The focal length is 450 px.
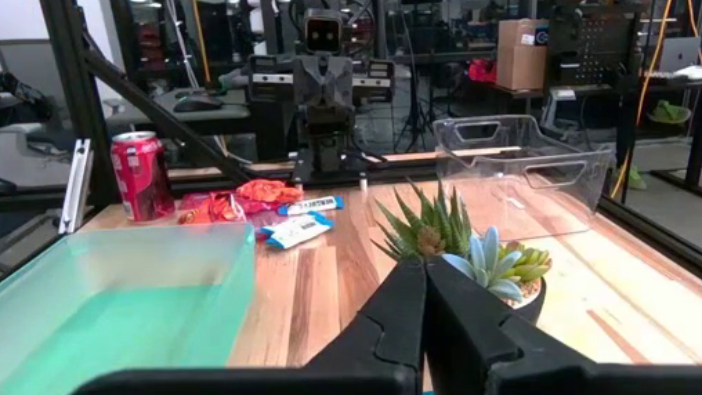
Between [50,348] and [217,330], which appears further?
[50,348]

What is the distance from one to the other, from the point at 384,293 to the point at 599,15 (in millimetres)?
2625

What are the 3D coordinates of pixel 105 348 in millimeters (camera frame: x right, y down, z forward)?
(-209, 130, 398)

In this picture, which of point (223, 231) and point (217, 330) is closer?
point (217, 330)

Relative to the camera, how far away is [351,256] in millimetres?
529

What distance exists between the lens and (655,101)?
278.3 cm

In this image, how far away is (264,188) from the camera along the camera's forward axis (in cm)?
70.1

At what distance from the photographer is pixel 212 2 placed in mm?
3389

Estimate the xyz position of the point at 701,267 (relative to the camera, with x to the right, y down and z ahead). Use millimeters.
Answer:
(358, 72, 429)

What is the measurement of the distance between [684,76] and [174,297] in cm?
301.7

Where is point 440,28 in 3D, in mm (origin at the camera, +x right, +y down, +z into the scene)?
(741, -1400, 3656)

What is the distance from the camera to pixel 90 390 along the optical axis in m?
0.036

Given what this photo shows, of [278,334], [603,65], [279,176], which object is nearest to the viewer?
[278,334]

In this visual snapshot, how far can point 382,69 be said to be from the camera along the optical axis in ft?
1.902

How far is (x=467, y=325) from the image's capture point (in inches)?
2.70

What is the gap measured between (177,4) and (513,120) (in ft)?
11.117

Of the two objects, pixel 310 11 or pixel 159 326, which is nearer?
pixel 159 326

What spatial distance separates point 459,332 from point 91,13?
3759 mm

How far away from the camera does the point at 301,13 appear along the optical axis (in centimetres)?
61.8

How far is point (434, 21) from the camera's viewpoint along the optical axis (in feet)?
11.978

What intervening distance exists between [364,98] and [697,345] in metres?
0.443

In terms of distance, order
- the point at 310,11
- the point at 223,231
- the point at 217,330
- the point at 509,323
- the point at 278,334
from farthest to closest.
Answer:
the point at 310,11
the point at 223,231
the point at 278,334
the point at 217,330
the point at 509,323

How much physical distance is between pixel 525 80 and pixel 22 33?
3.149 meters
